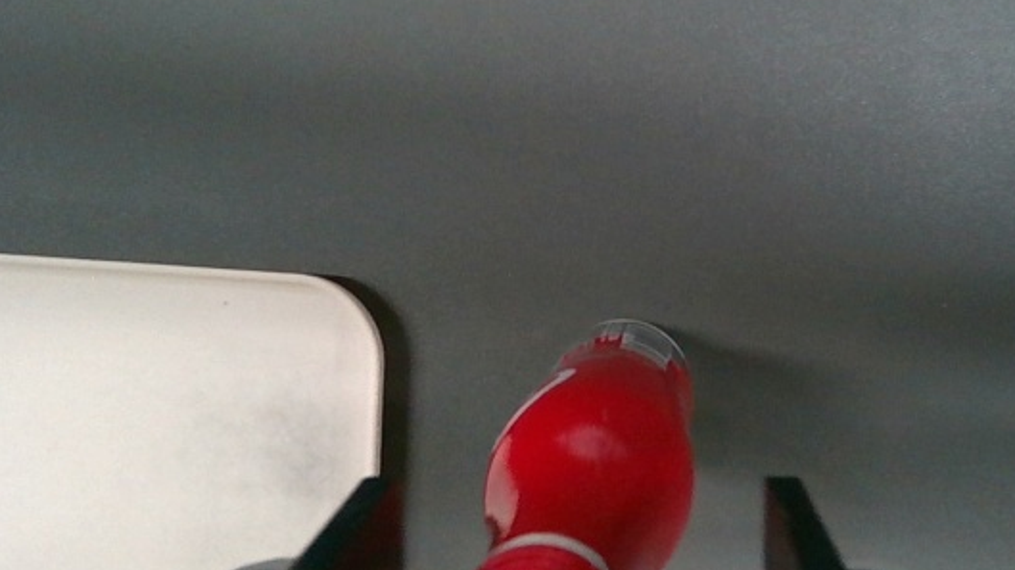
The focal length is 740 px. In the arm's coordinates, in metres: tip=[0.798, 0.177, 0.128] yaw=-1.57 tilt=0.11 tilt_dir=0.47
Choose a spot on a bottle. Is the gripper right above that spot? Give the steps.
Bottle: pixel (582, 515)
Spot straight below the gripper: (572, 500)
Gap right in the picture ≈ 0.003 m
Gap up in the picture ≈ 0.002 m
Picture right, in the arm's axes = (cos(yaw), sin(yaw)) = (cos(-1.57), sin(-1.57)) = (0.001, -1.000)
Picture up, in the arm's axes = (-sin(yaw), cos(yaw)) = (1.000, 0.001)
Move = gap right × picture right + gap up × picture up = 0.003 × (0.001, -1.000) + 0.002 × (1.000, 0.001) = (0.002, -0.003) m
Target = tip + move = (0.798, 0.177) + (0.002, -0.003) = (0.800, 0.174) m
Distance to move = √(0.002² + (-0.003)²) = 0.004 m
Lined up (within 0.02 m)? 0.004 < 0.02, so yes
